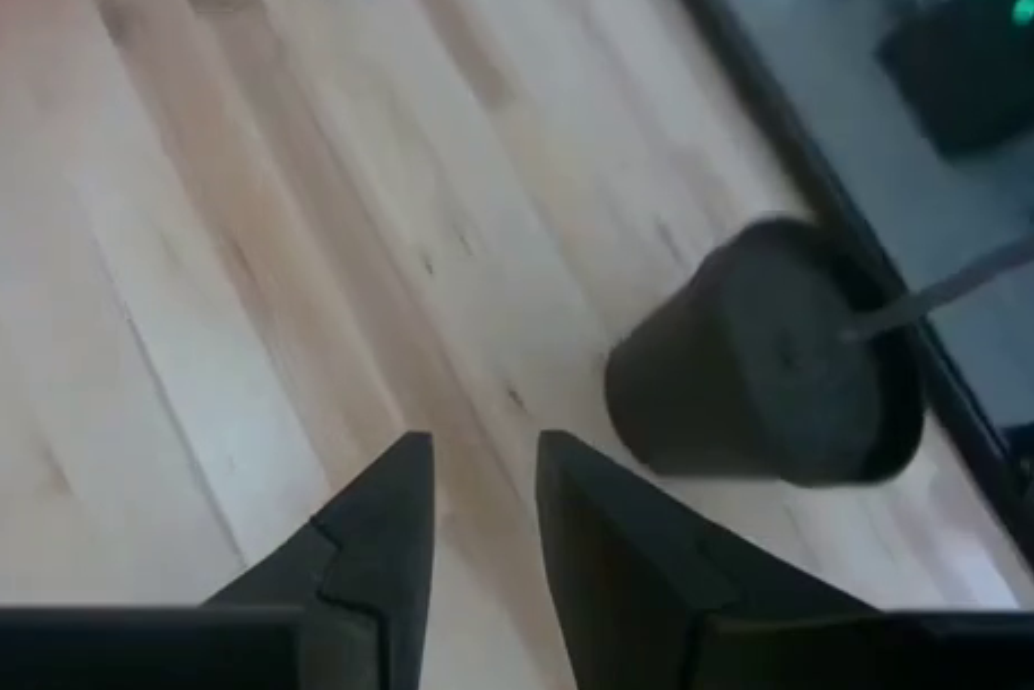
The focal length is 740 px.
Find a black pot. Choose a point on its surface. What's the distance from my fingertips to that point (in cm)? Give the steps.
Where the fingertips would meet: pixel (489, 458), depth ≈ 10.9 cm
Black pot: pixel (747, 397), depth ≈ 29.1 cm
Forward = object depth - fingertip depth = 29.1 - 10.9 = 18.2 cm
Right of the fingertips ≈ 12.0 cm
Down from the fingertips ≈ 0.7 cm
Total distance = √(forward² + right² + down²) = √(18.2² + 12.0² + 0.7²) = 21.8 cm
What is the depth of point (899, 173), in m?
2.361
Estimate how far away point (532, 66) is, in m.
0.444
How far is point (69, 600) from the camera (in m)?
0.249
